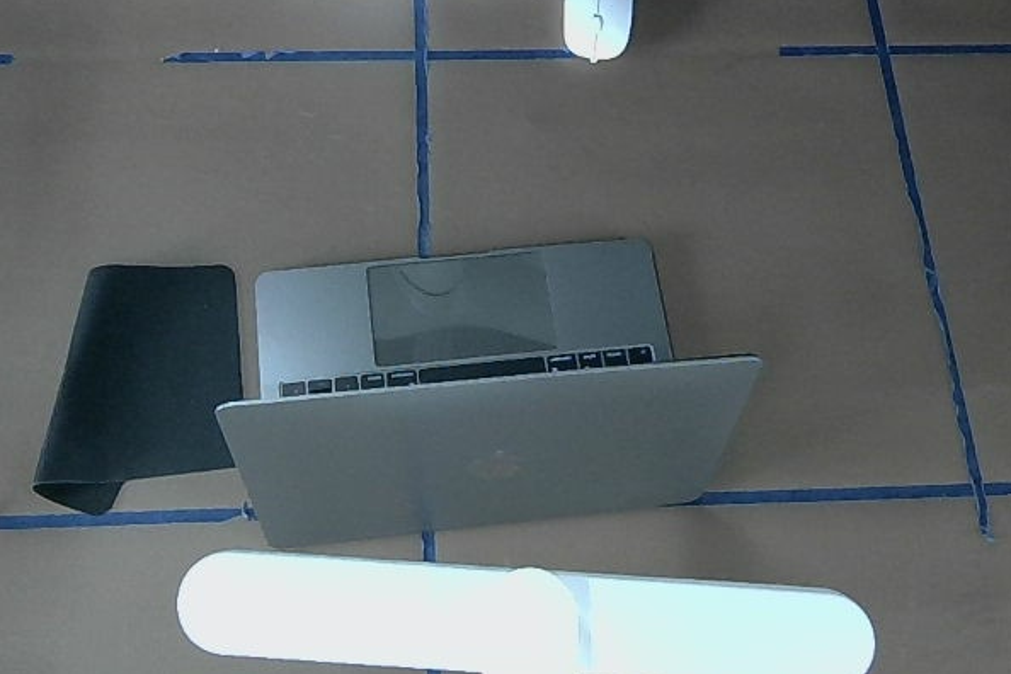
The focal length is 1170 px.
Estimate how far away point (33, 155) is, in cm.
93.7
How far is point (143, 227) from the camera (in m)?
0.92
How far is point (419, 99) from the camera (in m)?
0.97
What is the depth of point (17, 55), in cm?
97.4
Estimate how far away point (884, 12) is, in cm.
104.1
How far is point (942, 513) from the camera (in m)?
0.85
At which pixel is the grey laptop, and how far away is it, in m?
(474, 395), 0.653 m
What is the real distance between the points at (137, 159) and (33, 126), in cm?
9.3
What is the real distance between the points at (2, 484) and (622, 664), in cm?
54.2
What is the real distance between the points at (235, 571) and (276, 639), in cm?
3.1
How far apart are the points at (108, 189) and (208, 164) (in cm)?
8.0
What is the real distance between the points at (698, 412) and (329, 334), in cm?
31.0
